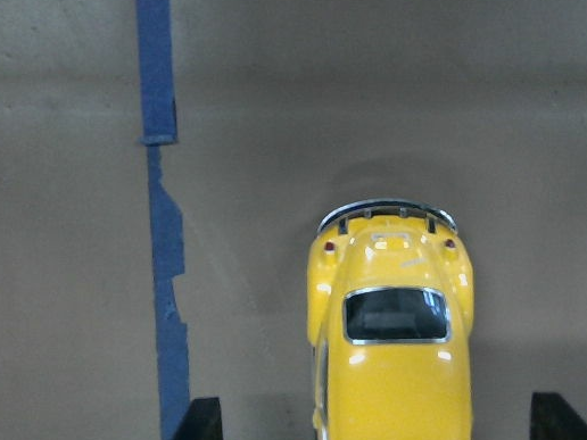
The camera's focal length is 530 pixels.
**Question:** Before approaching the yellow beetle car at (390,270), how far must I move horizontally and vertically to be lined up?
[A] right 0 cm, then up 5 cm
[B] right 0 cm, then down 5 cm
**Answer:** [A]

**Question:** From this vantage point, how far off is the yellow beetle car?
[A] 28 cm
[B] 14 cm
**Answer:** [B]

